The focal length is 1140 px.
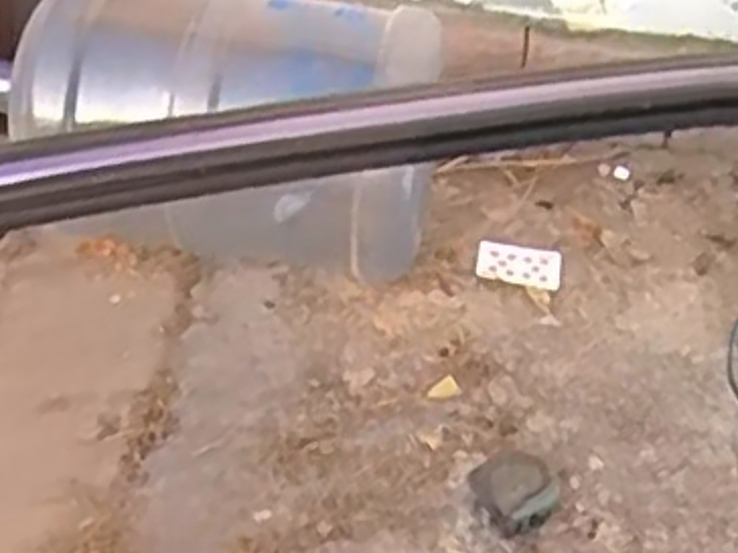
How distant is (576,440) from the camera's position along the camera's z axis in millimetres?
1023

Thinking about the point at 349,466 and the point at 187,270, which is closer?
the point at 349,466

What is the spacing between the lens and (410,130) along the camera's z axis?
3.068 ft

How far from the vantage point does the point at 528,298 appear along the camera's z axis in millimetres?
1153

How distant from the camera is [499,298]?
3.774ft

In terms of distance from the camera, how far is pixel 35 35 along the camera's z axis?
3.425 feet

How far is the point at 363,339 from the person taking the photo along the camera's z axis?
109.6cm

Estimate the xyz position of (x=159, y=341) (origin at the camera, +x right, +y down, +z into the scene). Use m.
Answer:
(-0.197, 0.061, 1.089)

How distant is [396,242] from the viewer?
1.05 m

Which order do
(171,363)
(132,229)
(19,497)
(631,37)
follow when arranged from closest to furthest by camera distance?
(19,497) → (171,363) → (132,229) → (631,37)

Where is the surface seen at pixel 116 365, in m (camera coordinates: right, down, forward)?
(-0.232, 0.082, 1.066)

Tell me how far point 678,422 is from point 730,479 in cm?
7.3

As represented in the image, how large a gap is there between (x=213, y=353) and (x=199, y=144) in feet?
0.84

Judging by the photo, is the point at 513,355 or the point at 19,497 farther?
the point at 513,355

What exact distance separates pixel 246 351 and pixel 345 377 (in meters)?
0.10

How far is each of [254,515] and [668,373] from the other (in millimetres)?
415

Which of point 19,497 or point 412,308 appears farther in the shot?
point 412,308

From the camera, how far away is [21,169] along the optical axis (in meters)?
0.89

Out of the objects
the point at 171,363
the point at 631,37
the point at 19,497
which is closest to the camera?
the point at 19,497

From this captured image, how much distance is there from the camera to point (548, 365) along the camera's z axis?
1085 millimetres

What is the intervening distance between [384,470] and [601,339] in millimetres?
271

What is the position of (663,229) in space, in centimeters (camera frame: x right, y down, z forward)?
(32.4, -5.1, 124.0)

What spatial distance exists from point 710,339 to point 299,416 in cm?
41.7
